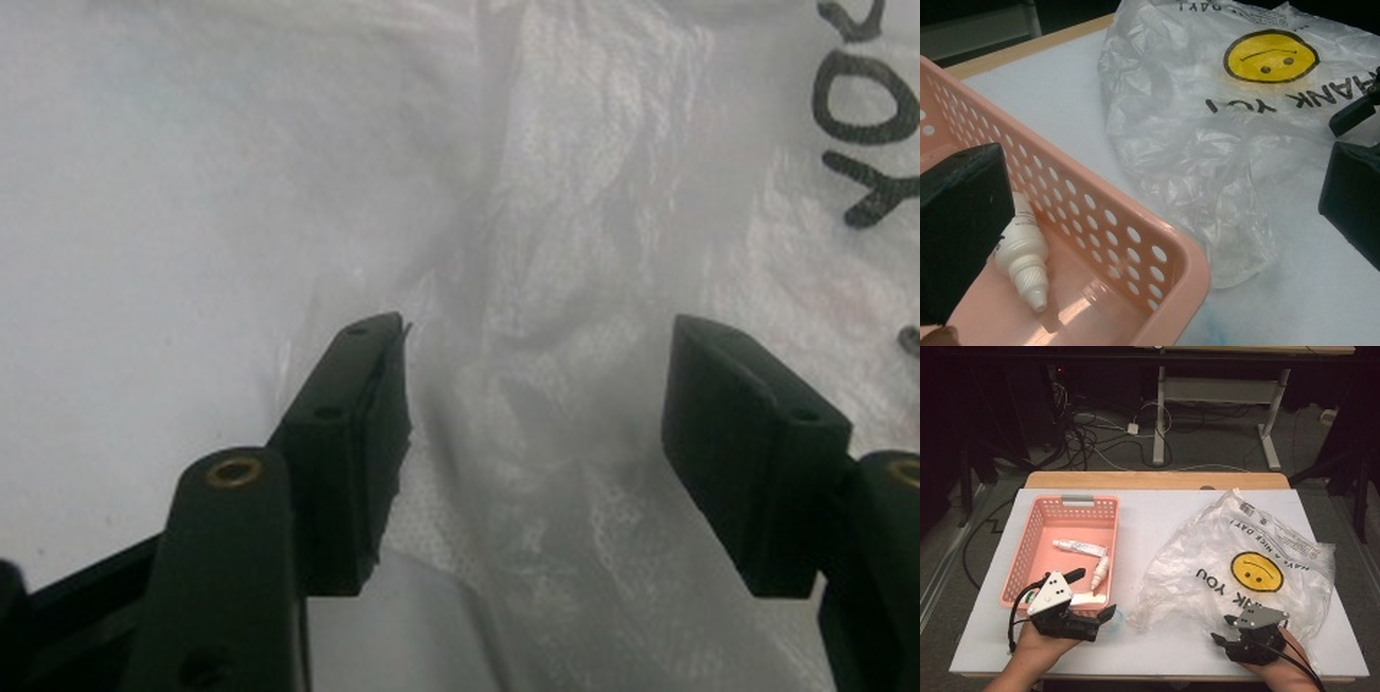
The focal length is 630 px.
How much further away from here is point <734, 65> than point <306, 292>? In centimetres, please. 3 centimetres
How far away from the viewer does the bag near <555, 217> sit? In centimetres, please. 13 centimetres
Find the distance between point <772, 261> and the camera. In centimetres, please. 13 centimetres
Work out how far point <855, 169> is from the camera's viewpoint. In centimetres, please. 14 centimetres
